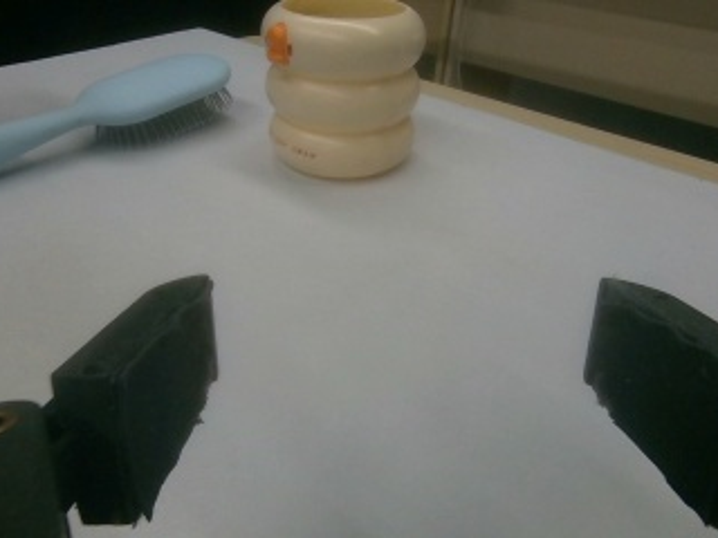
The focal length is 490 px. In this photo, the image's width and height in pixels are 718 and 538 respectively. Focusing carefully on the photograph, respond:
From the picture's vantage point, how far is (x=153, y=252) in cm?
26.4

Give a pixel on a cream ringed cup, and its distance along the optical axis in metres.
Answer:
[344,95], 0.294 metres

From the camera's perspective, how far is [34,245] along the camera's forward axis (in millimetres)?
264

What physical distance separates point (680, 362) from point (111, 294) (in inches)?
9.27

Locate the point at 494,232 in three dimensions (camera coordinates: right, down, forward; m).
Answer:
(0.082, -0.022, 0.294)

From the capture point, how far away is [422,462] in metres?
0.18

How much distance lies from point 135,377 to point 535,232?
271mm

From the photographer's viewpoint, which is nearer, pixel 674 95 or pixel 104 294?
pixel 104 294

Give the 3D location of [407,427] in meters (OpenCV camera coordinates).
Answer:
(0.019, 0.061, 0.188)

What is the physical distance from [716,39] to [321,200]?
148.7 centimetres

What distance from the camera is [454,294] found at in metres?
0.25

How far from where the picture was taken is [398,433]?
18.5 centimetres

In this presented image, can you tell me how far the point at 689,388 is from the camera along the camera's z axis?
0.07 meters

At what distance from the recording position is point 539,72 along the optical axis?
158.7 cm

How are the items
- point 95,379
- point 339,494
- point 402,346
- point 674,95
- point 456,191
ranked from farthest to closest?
1. point 674,95
2. point 456,191
3. point 402,346
4. point 339,494
5. point 95,379

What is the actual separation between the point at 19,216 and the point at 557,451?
0.31 m

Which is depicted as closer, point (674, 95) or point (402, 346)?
point (402, 346)

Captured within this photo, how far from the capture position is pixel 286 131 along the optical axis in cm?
32.2

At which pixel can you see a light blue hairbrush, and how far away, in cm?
[126,95], 34.4 cm
